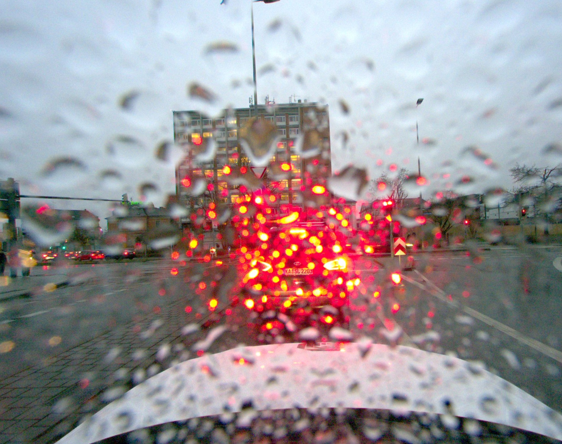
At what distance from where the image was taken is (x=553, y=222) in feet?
158

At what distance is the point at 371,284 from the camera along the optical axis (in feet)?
39.1

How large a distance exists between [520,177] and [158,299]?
54002mm

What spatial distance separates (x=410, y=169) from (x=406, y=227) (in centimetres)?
423

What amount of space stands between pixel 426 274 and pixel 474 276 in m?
2.51

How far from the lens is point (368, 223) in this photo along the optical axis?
12282 mm

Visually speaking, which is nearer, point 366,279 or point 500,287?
point 500,287

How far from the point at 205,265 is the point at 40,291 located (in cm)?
1812

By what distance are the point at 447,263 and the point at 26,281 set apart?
23701mm

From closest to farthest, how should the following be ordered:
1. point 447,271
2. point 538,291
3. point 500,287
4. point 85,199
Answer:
point 538,291 → point 500,287 → point 447,271 → point 85,199

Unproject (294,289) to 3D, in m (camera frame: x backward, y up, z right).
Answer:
(-4.70, -1.11, 0.25)

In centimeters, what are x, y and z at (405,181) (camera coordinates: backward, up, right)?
(-1453, 212, 671)

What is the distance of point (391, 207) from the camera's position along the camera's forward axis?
12020 mm

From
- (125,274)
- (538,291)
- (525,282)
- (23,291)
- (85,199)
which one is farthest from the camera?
(125,274)

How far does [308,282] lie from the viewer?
473 centimetres

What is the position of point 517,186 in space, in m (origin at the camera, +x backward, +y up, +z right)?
(-41.22, 5.56, 37.80)

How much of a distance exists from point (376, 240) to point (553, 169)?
4866 centimetres

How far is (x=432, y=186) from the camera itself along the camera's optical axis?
11.3 metres

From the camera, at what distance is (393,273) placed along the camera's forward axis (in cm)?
1175

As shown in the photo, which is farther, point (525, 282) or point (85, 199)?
point (85, 199)

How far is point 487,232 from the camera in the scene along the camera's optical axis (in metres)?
49.3

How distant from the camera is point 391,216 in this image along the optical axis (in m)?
12.0

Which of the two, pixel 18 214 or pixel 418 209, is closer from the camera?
pixel 418 209
